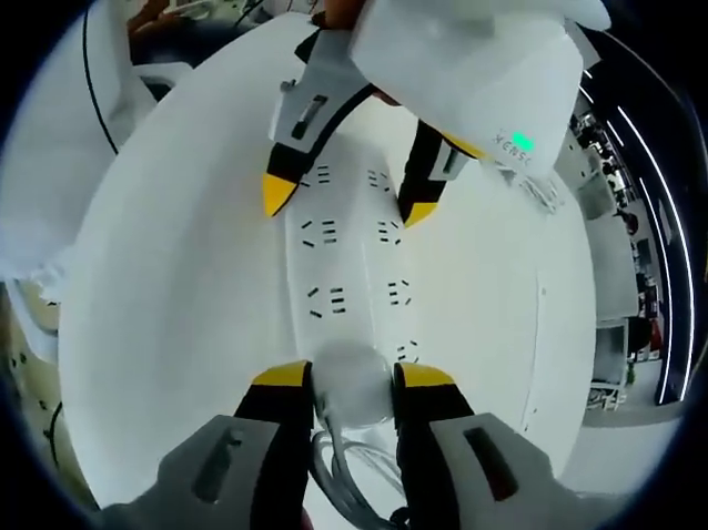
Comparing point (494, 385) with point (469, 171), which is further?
point (469, 171)

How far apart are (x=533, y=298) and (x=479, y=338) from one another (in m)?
0.149

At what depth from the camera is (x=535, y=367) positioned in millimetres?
251

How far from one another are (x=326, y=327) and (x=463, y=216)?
0.658 ft

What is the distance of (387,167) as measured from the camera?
0.633 ft

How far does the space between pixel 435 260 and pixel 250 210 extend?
0.554 ft

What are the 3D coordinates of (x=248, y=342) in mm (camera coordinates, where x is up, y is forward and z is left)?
(-53, 143, 72)

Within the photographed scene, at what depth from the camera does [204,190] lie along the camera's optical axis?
0.500 ft

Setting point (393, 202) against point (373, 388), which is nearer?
point (373, 388)

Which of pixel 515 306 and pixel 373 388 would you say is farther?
pixel 515 306

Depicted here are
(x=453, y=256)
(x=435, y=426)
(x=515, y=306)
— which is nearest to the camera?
(x=435, y=426)

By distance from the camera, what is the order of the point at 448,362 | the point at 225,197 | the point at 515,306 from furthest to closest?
the point at 515,306, the point at 448,362, the point at 225,197

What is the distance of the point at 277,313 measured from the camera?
15.5cm

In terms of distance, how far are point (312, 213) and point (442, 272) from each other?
134 mm

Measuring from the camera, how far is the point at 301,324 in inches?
5.59

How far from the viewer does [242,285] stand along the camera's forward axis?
0.492ft

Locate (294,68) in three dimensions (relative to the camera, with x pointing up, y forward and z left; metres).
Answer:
(0.254, 0.216, 0.077)

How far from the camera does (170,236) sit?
13.5 centimetres

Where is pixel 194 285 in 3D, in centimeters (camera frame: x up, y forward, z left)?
(-1.4, 13.7, 11.1)

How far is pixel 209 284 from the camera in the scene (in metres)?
0.141

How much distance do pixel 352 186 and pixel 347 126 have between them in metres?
0.104

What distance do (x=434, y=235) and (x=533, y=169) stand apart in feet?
0.565

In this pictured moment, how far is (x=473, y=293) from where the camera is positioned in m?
0.225
